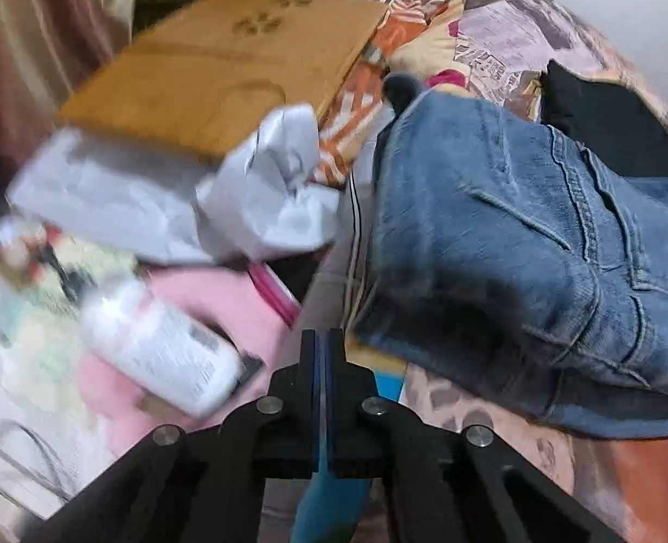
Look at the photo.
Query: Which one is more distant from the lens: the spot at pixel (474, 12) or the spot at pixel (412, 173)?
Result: the spot at pixel (474, 12)
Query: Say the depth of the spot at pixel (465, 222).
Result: 0.096 meters
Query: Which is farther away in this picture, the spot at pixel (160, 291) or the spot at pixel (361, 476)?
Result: the spot at pixel (160, 291)
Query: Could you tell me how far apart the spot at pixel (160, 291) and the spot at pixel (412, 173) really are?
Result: 0.263 meters
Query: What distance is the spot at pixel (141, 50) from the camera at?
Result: 0.330 meters
